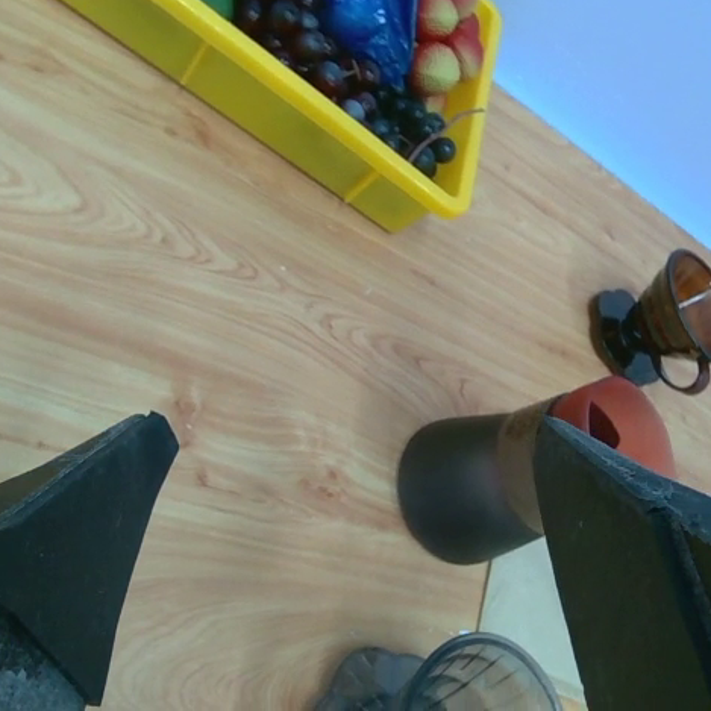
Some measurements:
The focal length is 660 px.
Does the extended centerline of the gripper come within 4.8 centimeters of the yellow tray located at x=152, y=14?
Nope.

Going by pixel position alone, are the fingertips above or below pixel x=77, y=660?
Above.

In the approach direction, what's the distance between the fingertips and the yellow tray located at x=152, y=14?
28.6 centimeters.

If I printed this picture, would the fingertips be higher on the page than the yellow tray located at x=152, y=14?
Nope.

